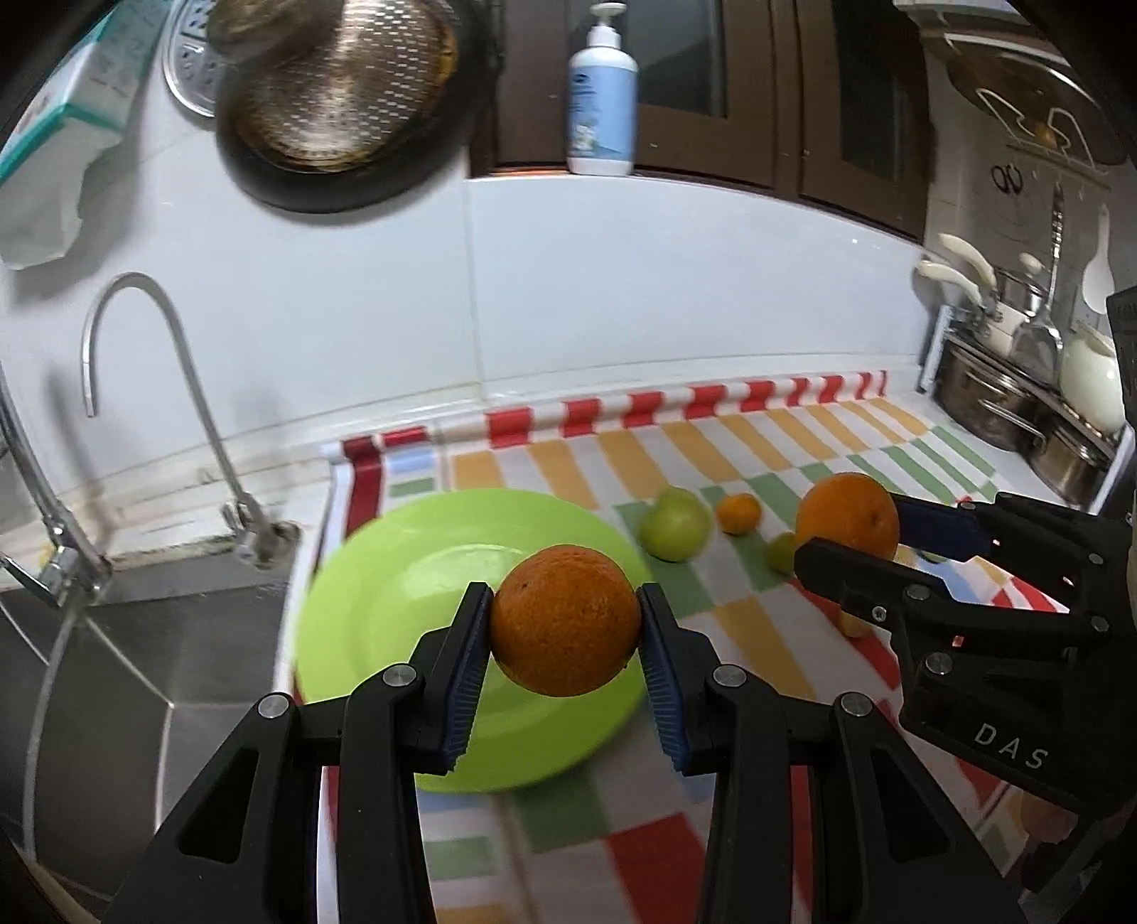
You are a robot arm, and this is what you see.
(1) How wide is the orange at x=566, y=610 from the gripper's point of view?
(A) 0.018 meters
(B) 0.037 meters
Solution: B
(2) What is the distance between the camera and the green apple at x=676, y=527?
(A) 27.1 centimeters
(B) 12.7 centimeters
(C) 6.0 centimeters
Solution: A
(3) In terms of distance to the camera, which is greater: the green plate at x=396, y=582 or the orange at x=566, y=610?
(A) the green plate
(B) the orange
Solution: A
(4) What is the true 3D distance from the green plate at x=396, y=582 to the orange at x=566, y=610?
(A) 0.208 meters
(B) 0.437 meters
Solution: A
